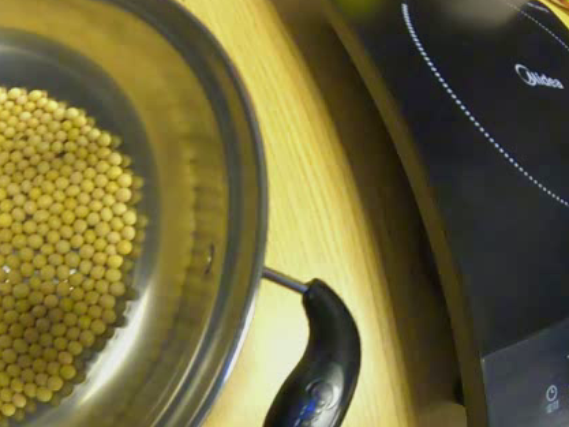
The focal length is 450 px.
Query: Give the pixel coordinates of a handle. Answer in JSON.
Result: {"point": [302, 408]}
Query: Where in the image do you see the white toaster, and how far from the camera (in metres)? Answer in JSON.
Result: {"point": null, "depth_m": null}
